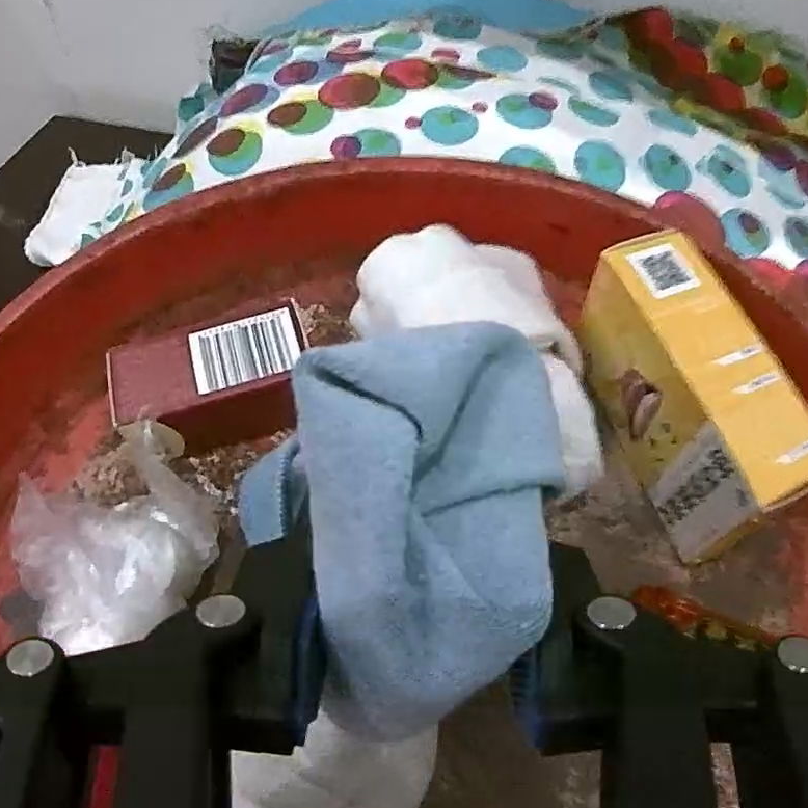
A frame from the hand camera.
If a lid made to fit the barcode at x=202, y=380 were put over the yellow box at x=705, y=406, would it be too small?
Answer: Yes.
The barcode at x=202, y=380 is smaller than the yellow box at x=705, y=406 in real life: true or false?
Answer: True.
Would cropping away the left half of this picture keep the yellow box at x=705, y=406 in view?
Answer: Yes.
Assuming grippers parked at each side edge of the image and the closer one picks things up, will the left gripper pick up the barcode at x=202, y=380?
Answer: Yes.
